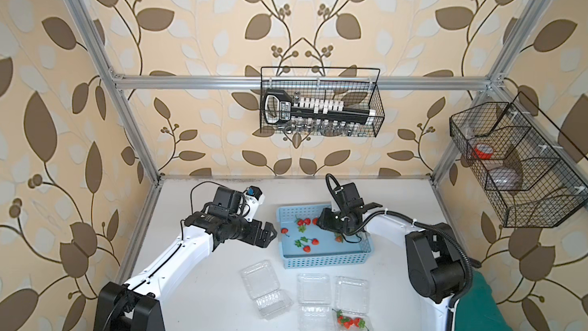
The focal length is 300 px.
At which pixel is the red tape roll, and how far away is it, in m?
(481, 151), 0.828 m
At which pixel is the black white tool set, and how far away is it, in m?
(295, 114), 0.874 m
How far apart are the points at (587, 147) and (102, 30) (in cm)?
126.7
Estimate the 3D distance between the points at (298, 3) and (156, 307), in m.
0.813
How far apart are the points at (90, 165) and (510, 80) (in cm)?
127.0
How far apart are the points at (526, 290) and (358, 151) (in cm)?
68.5
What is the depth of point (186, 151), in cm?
117.3
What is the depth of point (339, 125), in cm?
90.0
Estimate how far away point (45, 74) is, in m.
0.696
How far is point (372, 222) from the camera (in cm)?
71.9
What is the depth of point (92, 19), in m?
0.827
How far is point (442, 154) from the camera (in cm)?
118.2
